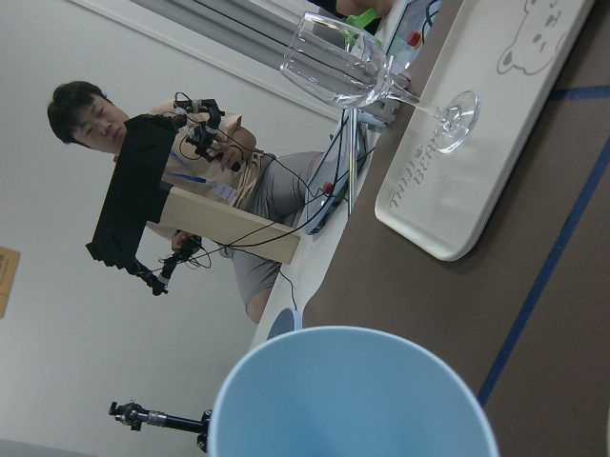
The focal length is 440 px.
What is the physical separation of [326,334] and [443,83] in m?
0.440

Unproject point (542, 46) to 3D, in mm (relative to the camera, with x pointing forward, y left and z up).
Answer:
(387, -208, 162)

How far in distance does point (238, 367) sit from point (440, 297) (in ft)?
0.897

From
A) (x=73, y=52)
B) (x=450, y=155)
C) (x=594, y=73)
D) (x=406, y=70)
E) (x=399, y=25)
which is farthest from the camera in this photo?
(x=73, y=52)

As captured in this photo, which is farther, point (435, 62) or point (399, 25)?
point (399, 25)

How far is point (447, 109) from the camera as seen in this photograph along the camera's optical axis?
18.77 inches

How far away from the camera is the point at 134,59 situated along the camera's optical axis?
230.1 cm

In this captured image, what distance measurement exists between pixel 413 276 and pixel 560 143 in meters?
0.191

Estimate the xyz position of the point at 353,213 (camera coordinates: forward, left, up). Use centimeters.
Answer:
(68.1, -7.3, 2.7)

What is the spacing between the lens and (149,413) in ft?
2.645

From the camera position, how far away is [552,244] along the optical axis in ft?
1.011

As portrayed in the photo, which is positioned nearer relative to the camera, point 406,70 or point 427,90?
point 427,90

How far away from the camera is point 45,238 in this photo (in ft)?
7.827

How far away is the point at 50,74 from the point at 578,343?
8.526 ft

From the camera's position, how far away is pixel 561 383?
268 millimetres

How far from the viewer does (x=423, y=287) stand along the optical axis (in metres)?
0.438

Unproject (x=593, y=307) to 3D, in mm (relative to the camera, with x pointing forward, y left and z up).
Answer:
(265, -172, -46)

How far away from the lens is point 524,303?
314mm

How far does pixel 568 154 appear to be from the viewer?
32.1 cm

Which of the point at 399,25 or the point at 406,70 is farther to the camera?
the point at 399,25

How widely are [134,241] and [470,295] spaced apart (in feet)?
3.467

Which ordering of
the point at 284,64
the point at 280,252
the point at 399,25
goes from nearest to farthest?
the point at 284,64
the point at 399,25
the point at 280,252

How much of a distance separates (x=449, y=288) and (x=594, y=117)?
0.575ft
